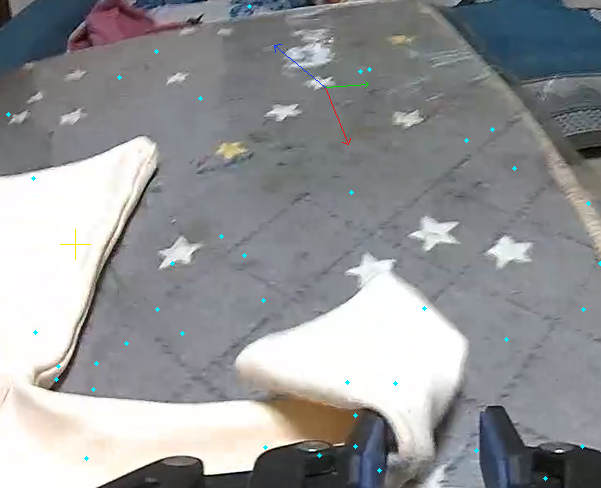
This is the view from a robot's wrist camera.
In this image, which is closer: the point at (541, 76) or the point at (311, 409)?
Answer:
the point at (311, 409)
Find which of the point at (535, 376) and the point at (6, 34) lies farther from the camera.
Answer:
the point at (6, 34)
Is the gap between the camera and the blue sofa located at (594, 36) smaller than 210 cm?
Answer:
yes
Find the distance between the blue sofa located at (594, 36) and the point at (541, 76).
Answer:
24.8 cm
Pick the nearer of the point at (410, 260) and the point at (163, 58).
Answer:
the point at (410, 260)
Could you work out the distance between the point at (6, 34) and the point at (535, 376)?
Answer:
161.7 cm
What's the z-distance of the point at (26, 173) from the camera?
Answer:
39.3 cm
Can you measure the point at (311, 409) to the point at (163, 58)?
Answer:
48.4 cm
